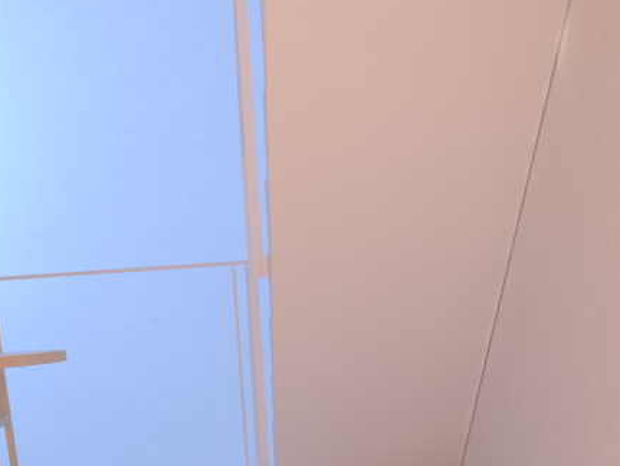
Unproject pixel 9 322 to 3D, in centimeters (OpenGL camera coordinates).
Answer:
(-209, -56, -889)

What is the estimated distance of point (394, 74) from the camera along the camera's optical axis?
1.75 meters

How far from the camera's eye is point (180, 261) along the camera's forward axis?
8.99 m

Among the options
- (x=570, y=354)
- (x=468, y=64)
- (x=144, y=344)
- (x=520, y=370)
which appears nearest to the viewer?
(x=570, y=354)

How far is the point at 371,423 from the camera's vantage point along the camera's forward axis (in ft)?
7.45

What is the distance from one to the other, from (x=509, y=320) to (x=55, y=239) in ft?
23.8

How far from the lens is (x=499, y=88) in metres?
1.78

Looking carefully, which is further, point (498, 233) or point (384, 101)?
point (498, 233)

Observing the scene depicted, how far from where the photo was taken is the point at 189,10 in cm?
908

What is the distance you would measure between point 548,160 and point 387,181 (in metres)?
0.22

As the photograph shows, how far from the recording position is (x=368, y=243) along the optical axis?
1.95m

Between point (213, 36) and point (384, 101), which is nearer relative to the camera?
point (384, 101)

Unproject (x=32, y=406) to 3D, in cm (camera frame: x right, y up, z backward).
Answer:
(-198, -111, -886)

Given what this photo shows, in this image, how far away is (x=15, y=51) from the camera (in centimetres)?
900

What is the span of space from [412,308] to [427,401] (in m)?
0.25

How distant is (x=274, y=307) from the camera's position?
203 cm

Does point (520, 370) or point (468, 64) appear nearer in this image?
point (468, 64)

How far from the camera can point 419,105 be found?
5.86 feet

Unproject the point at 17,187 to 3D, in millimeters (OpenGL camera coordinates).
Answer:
(-1958, 277, -8948)

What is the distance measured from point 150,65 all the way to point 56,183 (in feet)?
3.10

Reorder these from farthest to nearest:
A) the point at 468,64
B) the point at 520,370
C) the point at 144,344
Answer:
the point at 144,344
the point at 520,370
the point at 468,64

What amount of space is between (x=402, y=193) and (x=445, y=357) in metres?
0.37

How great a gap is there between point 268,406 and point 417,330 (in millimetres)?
6951
